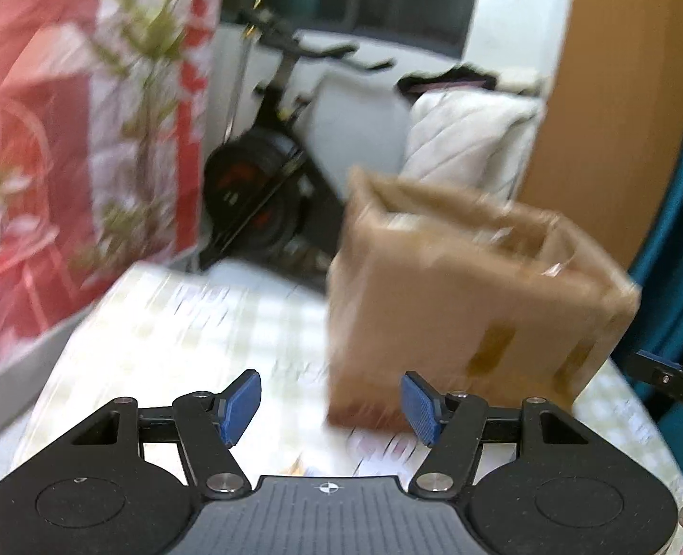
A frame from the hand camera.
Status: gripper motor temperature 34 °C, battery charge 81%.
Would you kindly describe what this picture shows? A two-fingered black gripper with blue pads faces an open brown bag-like container on a pale checked cloth, with an exercise bike, a white quilted item and a red printed backdrop behind.
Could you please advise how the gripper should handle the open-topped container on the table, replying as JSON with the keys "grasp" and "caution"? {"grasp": "Pinch one upper side wall near the rim, with one finger inside and one outside.", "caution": "Close gently and lift slowly, as the walls may crumple or tear."}
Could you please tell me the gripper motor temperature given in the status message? The gripper motor temperature is 34 °C.
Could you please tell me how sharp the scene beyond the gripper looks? Soft and rather blurry.
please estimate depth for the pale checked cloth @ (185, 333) approximately 42.4 cm
